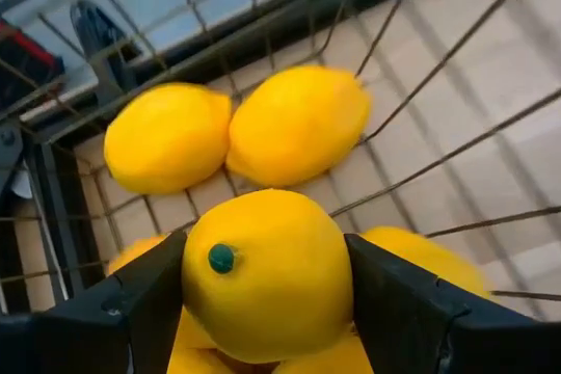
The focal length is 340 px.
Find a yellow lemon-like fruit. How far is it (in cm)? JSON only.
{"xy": [267, 268], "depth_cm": 8.2}
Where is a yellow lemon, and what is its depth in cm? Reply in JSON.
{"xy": [401, 242], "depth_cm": 14.0}
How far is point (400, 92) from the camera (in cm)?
18.5
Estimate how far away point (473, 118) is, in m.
0.174
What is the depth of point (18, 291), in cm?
20.7
